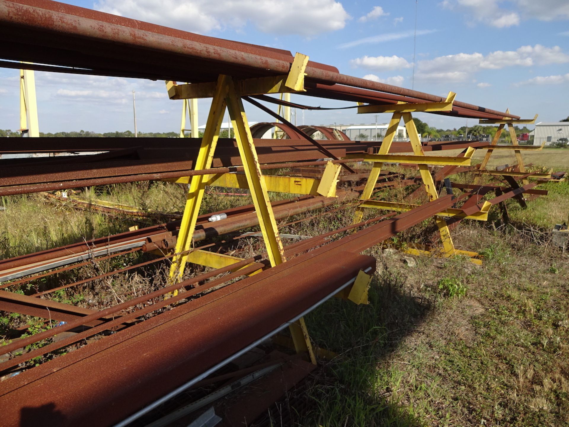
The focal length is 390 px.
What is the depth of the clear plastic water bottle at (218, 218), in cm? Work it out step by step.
Edge pixels: (208, 220), (227, 215)
True size ≈ 20.0 cm
Apparent size = √((227 − 208)² + (220 − 215)²) = 20 px
Distance = focal length × true size ÷ apparent size = 390 × 20.0 ÷ 20 = 390.0 cm
